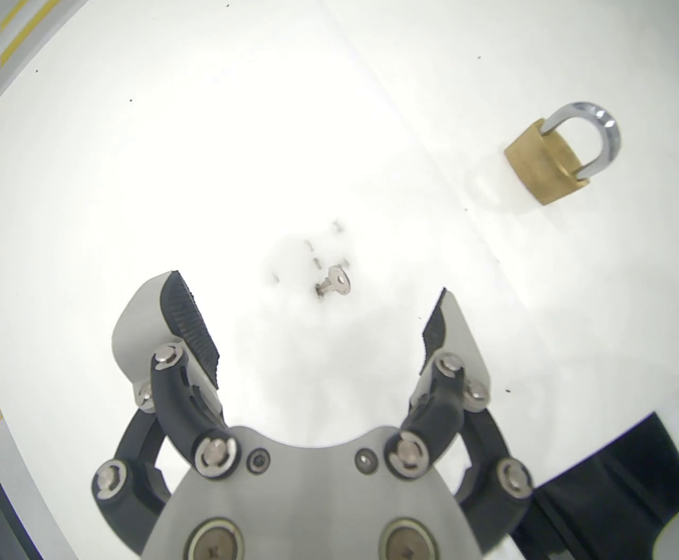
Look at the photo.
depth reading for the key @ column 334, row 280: 6.8 inches
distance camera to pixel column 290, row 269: 7.2 inches
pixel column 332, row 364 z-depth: 7.0 inches
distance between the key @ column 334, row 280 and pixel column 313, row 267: 0.8 inches
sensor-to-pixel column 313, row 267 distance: 7.1 inches
